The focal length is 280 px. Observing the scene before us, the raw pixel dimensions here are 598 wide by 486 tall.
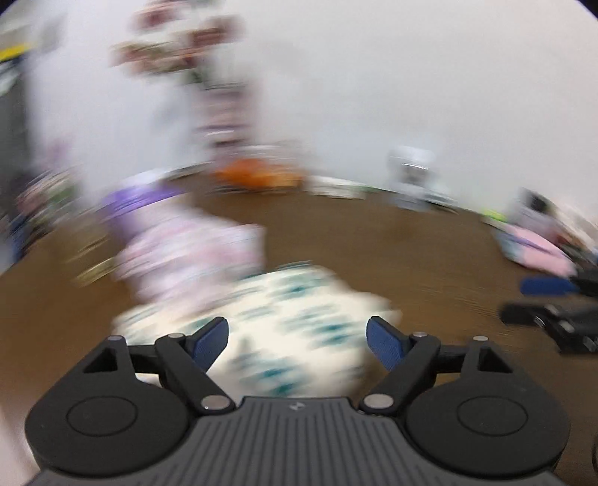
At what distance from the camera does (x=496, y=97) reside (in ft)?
1.46

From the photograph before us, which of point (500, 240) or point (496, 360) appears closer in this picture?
point (496, 360)

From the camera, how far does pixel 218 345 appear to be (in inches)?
4.51

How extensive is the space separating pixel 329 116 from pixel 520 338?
2.033 feet

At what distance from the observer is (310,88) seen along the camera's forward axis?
617mm

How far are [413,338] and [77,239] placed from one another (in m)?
0.50

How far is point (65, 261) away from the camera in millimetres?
306

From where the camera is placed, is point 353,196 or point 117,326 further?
point 353,196

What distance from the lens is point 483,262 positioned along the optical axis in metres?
0.39

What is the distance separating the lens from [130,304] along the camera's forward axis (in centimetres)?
25.7

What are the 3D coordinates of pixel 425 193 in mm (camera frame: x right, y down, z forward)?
(308, -143, 618)

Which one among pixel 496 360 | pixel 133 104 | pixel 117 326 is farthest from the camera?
pixel 133 104

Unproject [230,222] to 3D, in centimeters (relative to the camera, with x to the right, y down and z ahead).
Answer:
(-11.2, -4.9, 44.8)

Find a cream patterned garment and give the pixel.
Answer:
(284, 322)

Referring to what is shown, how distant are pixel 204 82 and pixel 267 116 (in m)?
0.20

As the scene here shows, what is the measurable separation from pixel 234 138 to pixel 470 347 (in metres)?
0.73

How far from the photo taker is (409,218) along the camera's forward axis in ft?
1.73

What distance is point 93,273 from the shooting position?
0.29 m
